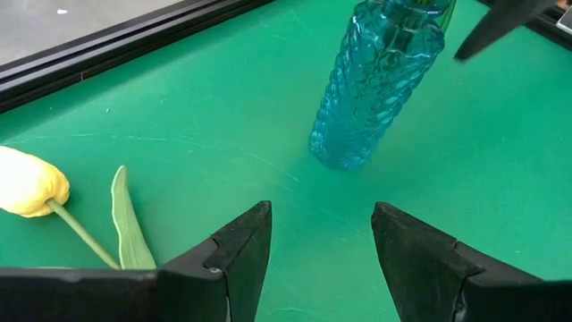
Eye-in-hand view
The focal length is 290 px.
Seen from the gripper's frame, the fingertips reach the vase by moving 0.04 m to the right, 0.04 m up and 0.07 m forward.
The side offset from the fingertips to the yellow tulip works out to 0.16 m to the left.
The axial distance from the jaws to the yellow tulip is 0.05 m.
